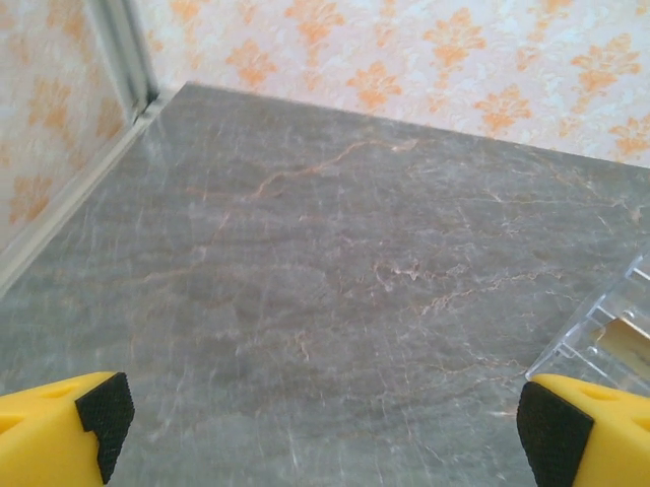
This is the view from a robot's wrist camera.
hey which is further back, pixel (453,464) or pixel (606,461)
Tell me briefly.
Pixel (453,464) is further away.

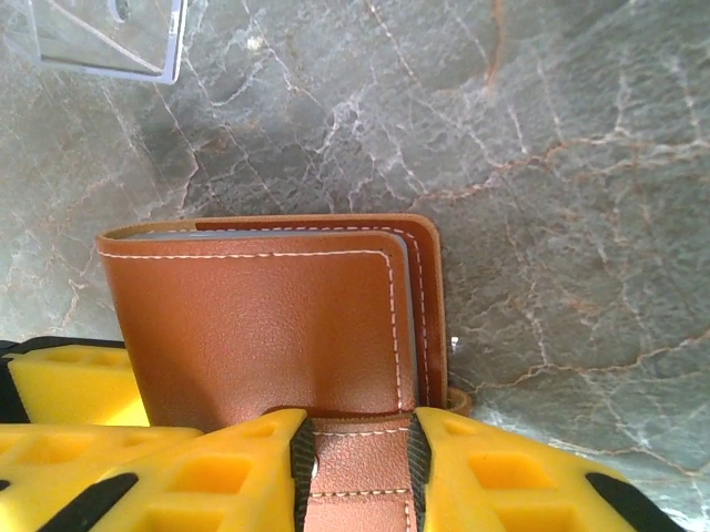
hey which is further back, pixel (425,400) or pixel (265,461)
Tell me briefly.
Pixel (425,400) is further away.

